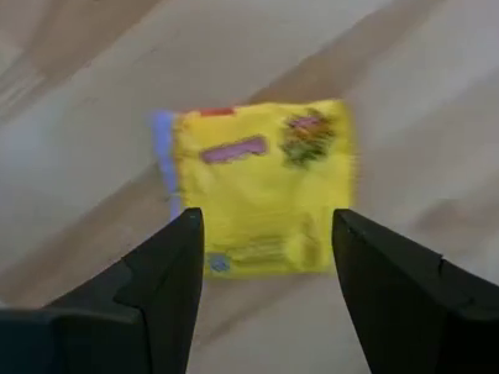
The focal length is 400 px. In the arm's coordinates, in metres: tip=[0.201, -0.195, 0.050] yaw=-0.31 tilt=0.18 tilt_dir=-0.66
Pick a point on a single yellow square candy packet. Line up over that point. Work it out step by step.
Single yellow square candy packet: pixel (263, 183)
Spot straight below the gripper: (238, 157)
Offset right in the picture ≈ 0.009 m
Offset up in the picture ≈ -0.012 m
Picture right, in the arm's axes = (cos(yaw), sin(yaw)) = (cos(-0.31), sin(-0.31)) = (0.952, -0.305)
Picture up, in the arm's axes = (-sin(yaw), cos(yaw)) = (0.305, 0.952)
Move = offset right * picture right + offset up * picture up = 0.009 * (0.952, -0.305) + (-0.012) * (0.305, 0.952) = (0.005, -0.014) m
Target = tip + move = (0.201, -0.195) + (0.005, -0.014) = (0.206, -0.209) m
Distance to move = sqrt(0.005^2 + (-0.014)^2) = 0.015 m
Already lined up (within 0.02 m)? 0.015 < 0.02, so yes
